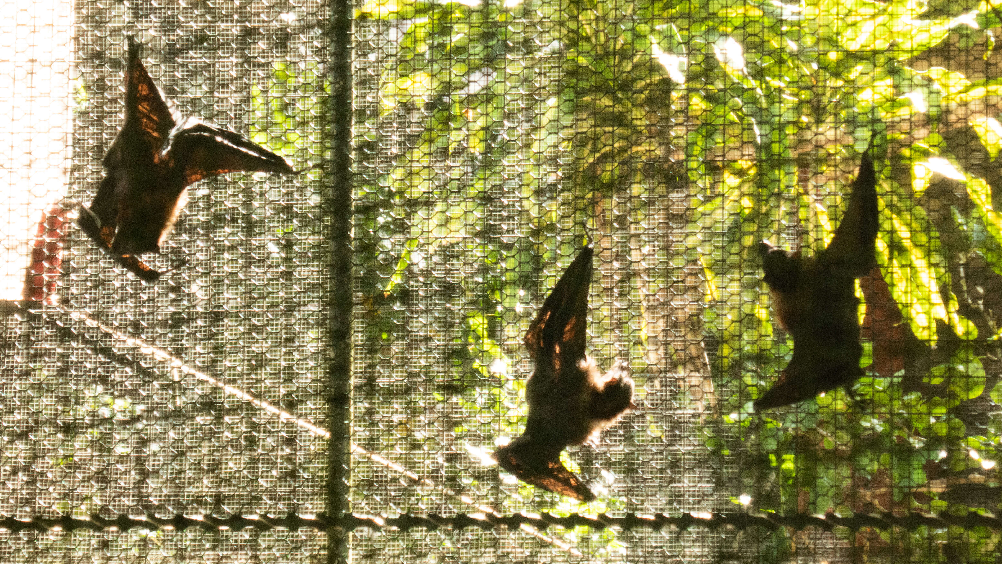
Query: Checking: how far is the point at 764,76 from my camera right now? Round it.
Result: 0.75 m
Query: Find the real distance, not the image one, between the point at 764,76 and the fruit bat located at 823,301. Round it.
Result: 0.21 m
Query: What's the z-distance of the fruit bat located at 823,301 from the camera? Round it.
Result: 0.74 m
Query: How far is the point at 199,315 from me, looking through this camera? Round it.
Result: 0.77 m
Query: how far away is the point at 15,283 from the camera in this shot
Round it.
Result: 0.77 m
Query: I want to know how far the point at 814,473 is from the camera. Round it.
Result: 0.75 m
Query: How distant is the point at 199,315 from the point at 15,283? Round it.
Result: 0.17 m
